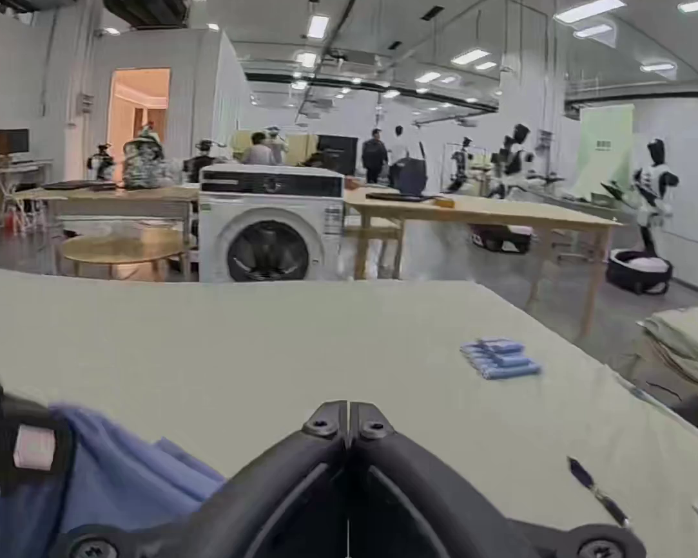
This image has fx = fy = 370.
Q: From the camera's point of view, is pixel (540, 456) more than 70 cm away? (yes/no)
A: No
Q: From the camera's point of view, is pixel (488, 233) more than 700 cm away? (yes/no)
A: No
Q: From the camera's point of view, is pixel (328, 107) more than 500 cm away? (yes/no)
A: Yes
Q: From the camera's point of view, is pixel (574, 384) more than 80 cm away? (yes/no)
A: No
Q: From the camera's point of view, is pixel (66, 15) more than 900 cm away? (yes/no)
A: No
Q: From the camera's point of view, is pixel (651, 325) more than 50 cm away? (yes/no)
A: Yes
